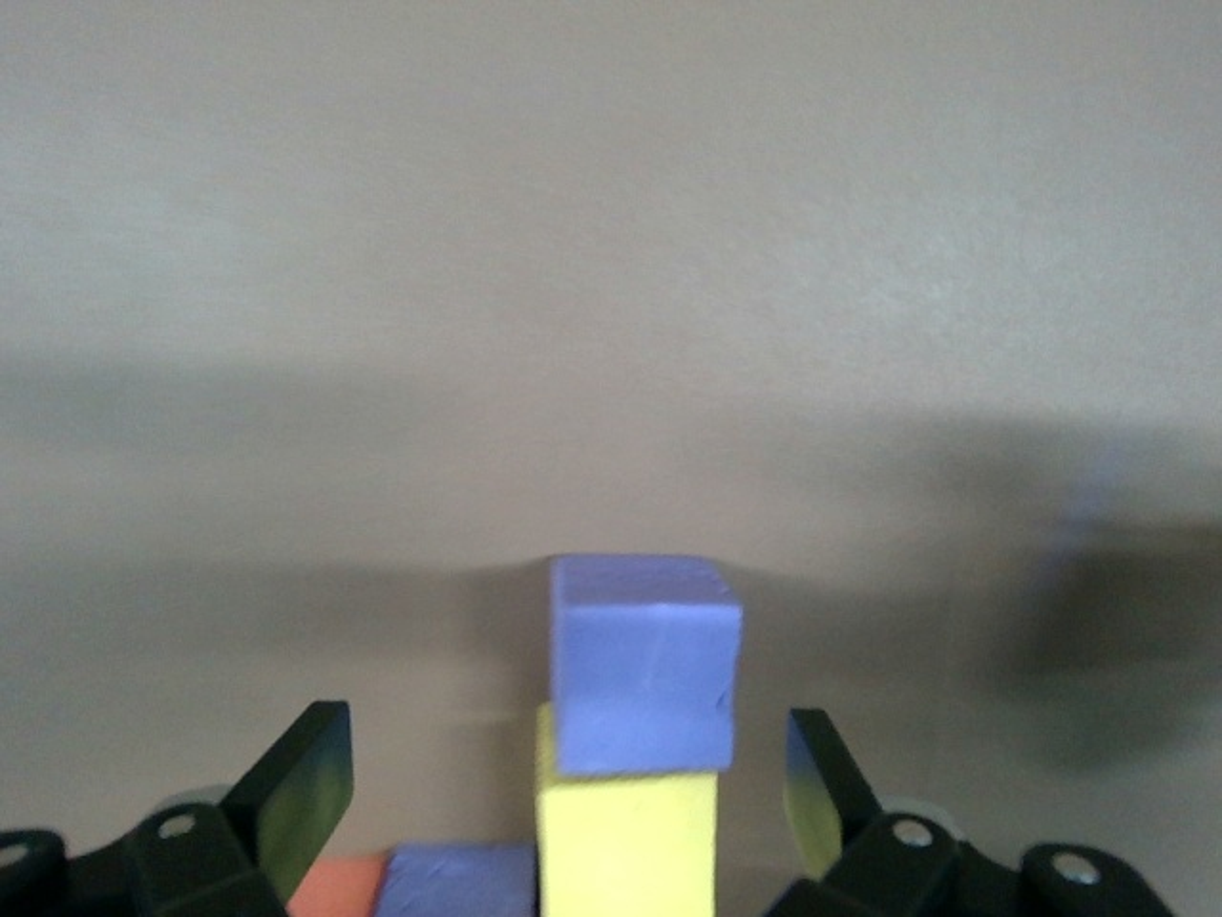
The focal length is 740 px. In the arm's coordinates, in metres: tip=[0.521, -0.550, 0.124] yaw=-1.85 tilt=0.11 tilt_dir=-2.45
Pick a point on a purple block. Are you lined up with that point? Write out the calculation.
Purple block: pixel (646, 625)
Where the gripper would land: (563, 631)
Offset right in the picture ~ 0.026 m
Offset up in the picture ~ 0.000 m
Picture right, in the arm's axes = (cos(yaw), sin(yaw)) = (cos(-1.85), sin(-1.85)) = (-0.276, -0.961)
Picture up, in the arm's axes = (-sin(yaw), cos(yaw)) = (0.961, -0.276)
Move = offset right * picture right + offset up * picture up = 0.026 * (-0.276, -0.961) + 0.000 * (0.961, -0.276) = (-0.007, -0.025) m
Target = tip + move = (0.521, -0.550) + (-0.007, -0.025) = (0.514, -0.575) m
Distance to move = sqrt((-0.007)**2 + (-0.025)**2) = 0.026 m
Lined up (within 0.02 m)? 0.026 >= 0.02, so no
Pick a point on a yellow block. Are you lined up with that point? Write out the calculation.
Yellow block: pixel (625, 841)
Where the gripper would land: (563, 631)
Offset right in the picture ~ 0.018 m
Offset up in the picture ~ -0.077 m
Picture right, in the arm's axes = (cos(yaw), sin(yaw)) = (cos(-1.85), sin(-1.85)) = (-0.276, -0.961)
Picture up, in the arm's axes = (-sin(yaw), cos(yaw)) = (0.961, -0.276)
Move = offset right * picture right + offset up * picture up = 0.018 * (-0.276, -0.961) + (-0.077) * (0.961, -0.276) = (-0.079, 0.004) m
Target = tip + move = (0.521, -0.550) + (-0.079, 0.004) = (0.442, -0.546) m
Distance to move = sqrt((-0.079)**2 + 0.004**2) = 0.079 m
Lined up (within 0.02 m)? 0.079 >= 0.02, so no
